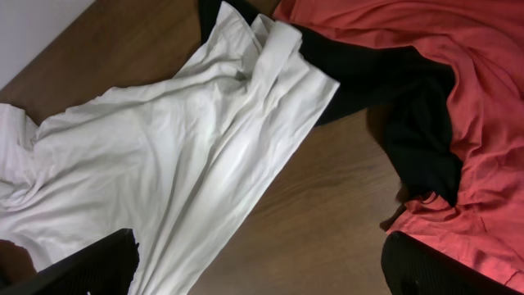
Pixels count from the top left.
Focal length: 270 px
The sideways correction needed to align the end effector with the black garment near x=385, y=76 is 14cm to the right.
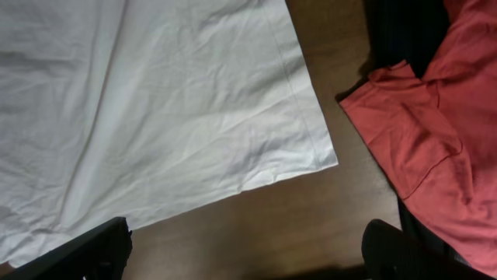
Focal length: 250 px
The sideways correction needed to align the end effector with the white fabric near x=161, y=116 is 12cm to the left.
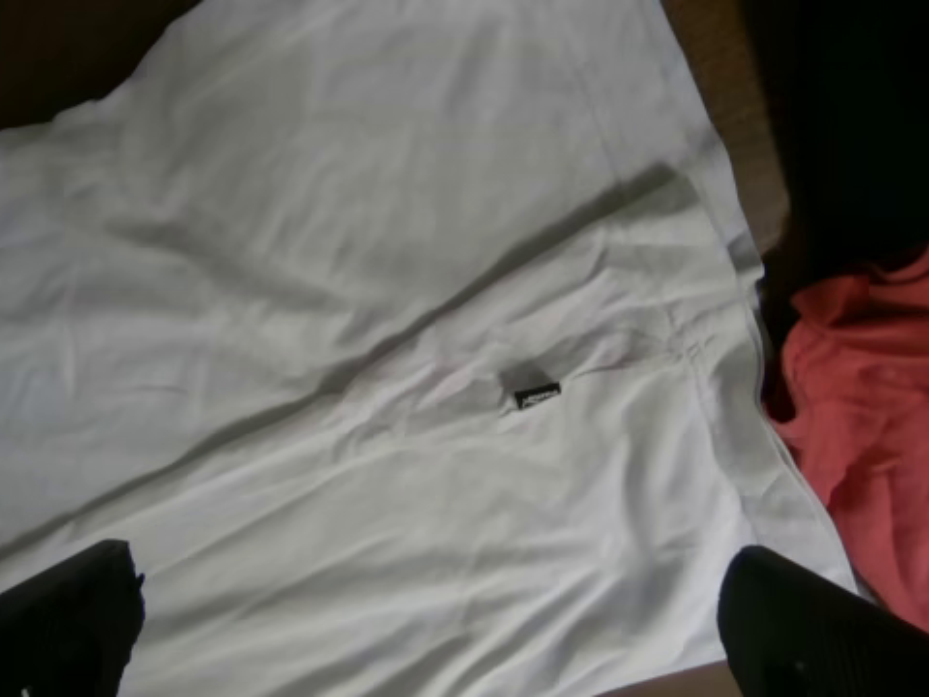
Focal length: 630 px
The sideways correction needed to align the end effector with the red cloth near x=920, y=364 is 15cm to the right.
